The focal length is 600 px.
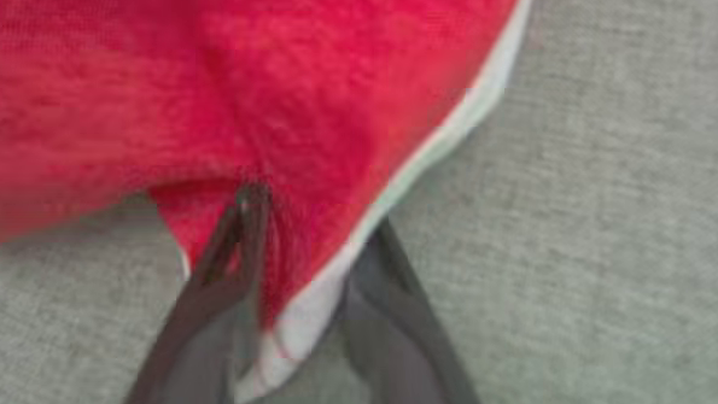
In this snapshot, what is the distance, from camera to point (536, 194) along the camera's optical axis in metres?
0.100

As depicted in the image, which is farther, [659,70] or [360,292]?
[659,70]

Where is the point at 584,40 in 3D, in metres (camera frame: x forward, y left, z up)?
(0.111, -0.041, 0.030)

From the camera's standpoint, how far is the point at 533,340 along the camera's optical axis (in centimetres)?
9.1

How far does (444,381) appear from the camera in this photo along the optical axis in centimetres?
6.7

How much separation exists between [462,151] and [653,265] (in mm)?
34

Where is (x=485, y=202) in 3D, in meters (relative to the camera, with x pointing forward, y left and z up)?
(0.100, -0.021, 0.000)

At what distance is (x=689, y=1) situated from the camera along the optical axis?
0.112 meters

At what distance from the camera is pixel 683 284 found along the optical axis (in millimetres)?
93

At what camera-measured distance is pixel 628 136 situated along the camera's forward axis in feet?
0.336

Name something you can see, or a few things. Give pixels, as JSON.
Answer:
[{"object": "white hem", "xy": [311, 321]}]

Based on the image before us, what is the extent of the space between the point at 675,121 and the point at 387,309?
63mm

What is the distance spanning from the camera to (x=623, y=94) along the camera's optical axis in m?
0.105

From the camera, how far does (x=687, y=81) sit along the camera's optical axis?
10.6 cm

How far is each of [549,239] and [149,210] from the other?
0.069m
